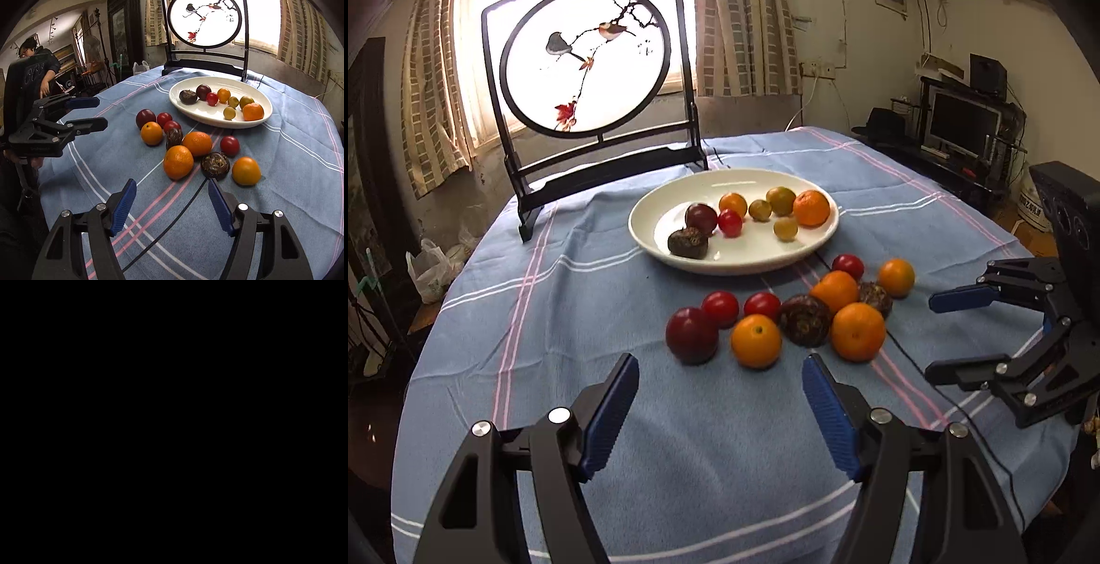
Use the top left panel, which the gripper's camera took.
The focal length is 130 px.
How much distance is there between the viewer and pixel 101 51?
158.7cm

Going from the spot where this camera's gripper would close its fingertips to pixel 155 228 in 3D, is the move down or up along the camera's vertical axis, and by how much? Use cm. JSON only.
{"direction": "down", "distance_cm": 5.7}

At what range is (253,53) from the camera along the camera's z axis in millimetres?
728

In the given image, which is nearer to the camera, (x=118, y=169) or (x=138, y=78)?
(x=118, y=169)

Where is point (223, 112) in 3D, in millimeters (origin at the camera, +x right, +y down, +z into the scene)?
(111, -75, 271)

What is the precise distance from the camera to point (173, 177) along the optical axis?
165 mm

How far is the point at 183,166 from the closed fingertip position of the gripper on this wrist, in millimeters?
34

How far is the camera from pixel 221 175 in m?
0.162

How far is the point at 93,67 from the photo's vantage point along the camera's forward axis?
6.866ft

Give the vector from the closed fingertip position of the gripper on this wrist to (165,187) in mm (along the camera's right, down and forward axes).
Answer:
(-11, 18, 41)

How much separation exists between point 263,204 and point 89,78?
4.062 m

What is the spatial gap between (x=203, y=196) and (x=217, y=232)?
5.1 centimetres

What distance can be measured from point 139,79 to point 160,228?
546mm

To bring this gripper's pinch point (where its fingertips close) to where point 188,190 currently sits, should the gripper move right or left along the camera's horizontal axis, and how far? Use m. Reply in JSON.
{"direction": "right", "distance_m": 0.020}

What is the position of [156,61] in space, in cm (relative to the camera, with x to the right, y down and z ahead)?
(-20.2, -103.8, 138.4)

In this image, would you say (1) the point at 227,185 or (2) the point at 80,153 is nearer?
(1) the point at 227,185

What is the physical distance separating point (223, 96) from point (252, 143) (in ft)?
0.456

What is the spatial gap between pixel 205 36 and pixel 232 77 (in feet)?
0.678

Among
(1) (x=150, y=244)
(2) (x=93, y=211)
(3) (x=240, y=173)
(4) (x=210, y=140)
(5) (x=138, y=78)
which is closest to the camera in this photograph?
(2) (x=93, y=211)

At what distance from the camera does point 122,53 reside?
4.485 feet

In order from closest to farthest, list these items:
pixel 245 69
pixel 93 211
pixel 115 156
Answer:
1. pixel 93 211
2. pixel 115 156
3. pixel 245 69

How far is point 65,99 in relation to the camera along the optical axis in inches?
5.88

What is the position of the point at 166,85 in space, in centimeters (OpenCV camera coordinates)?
(-2.4, -21.0, 41.7)

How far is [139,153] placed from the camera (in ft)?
0.715

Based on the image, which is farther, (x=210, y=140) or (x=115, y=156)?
(x=115, y=156)

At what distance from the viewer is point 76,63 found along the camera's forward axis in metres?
2.911

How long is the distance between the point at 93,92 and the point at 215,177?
3.371 metres
